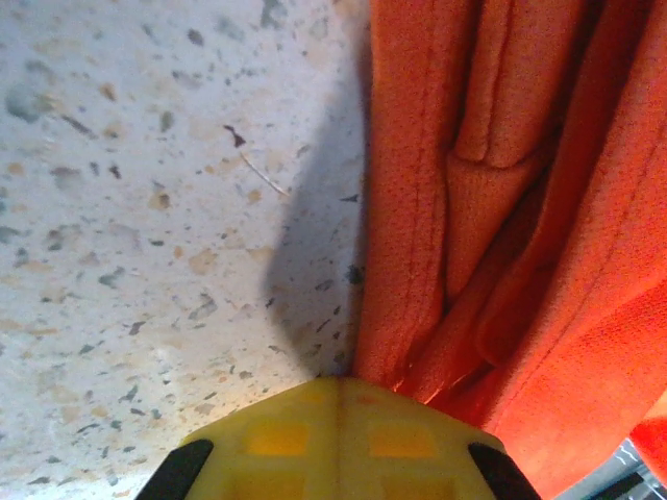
How much distance separates the camera from the point at 582,103? Give it in inches. Format: JSON
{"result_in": 2.4}

How far is the point at 252,323 to the point at 448,354? Give it in inches. Format: JSON
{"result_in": 1.6}

From this vantage point, how far off is the point at 472,28? Give it in inches. Format: JSON
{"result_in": 2.1}

So how far away from us is the point at 448,354 in this picture? Give it in inches. Format: JSON
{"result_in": 3.2}

What's the camera depth reading for the point at 390,355? Give it in inches. Format: JSON
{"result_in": 3.2}

